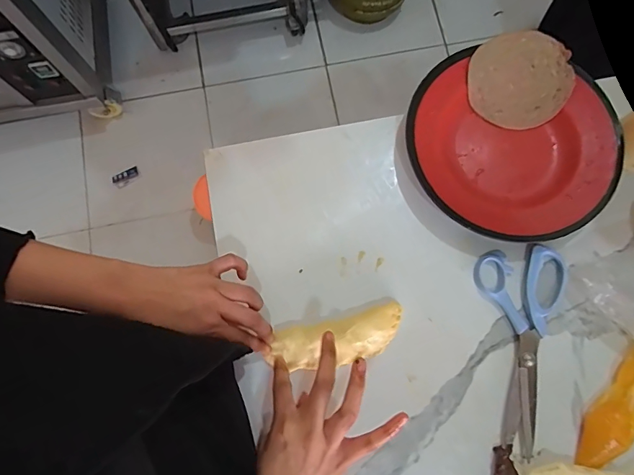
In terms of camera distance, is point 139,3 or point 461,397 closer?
point 461,397

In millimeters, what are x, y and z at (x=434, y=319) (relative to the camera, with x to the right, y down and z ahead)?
(117, 82, 428)

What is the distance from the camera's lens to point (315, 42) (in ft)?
4.75

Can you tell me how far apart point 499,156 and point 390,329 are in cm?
22.2

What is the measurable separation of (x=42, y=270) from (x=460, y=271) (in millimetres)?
374

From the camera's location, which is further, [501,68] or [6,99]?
[6,99]

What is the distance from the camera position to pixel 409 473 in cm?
39.6

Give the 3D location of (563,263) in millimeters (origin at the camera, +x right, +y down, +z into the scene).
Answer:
(244, 26, 426)

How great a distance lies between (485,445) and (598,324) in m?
0.16

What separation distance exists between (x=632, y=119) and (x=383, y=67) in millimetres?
1057

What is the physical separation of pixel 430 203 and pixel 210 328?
25.2cm

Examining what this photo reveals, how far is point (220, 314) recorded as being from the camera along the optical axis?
36.6 cm

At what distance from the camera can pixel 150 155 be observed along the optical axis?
1.38 m

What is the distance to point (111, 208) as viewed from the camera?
1.34m

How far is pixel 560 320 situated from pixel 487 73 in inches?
10.55

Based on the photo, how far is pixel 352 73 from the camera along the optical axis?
4.655ft

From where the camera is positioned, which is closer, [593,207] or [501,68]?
[593,207]

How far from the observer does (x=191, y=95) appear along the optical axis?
1.44 m

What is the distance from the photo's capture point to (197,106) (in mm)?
1419

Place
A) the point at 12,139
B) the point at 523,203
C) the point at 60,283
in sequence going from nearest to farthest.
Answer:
the point at 60,283
the point at 523,203
the point at 12,139

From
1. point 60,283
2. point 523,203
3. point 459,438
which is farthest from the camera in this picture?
point 523,203

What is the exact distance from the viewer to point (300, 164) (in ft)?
1.53

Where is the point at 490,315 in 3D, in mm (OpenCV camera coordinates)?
(172, 77, 426)
